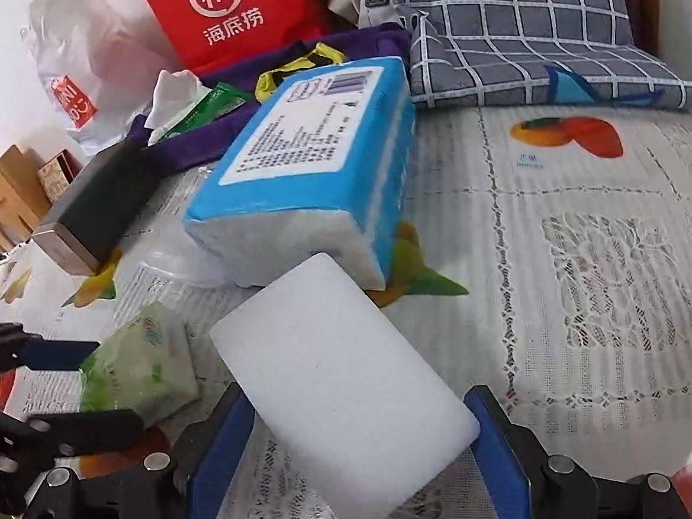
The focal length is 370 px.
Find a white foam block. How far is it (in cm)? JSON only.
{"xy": [361, 415], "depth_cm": 9.8}
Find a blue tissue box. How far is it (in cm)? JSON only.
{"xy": [309, 180], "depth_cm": 14.2}
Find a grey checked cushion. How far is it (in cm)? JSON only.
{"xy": [493, 6], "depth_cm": 26.8}
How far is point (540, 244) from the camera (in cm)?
16.2
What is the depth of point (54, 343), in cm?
15.7
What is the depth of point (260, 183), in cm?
15.0
